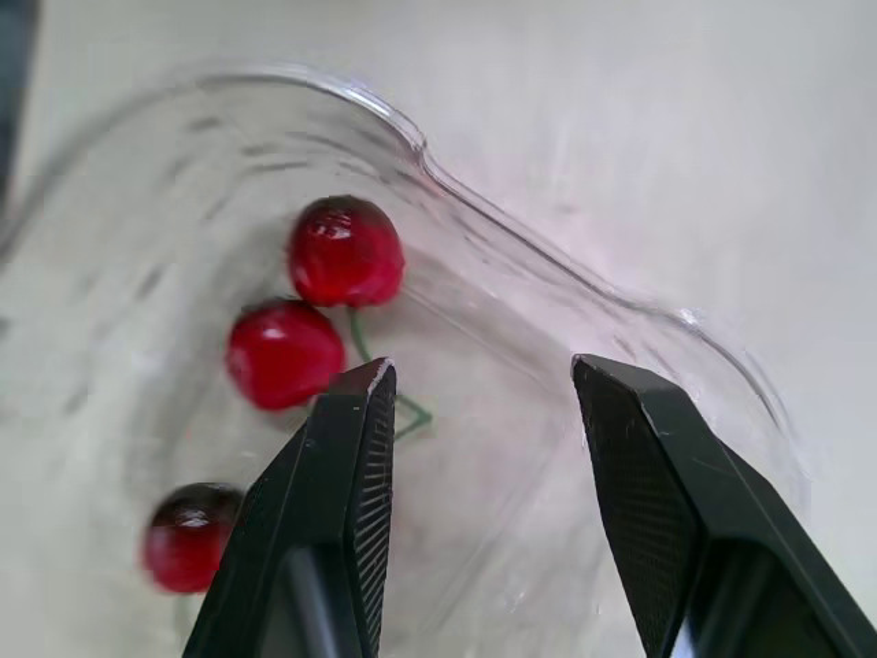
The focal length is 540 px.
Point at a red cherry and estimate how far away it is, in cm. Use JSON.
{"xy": [346, 259], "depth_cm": 13.9}
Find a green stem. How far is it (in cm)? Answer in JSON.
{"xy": [421, 417], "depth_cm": 16.7}
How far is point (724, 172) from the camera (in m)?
0.17
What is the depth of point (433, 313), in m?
0.16
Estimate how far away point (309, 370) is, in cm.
14.8
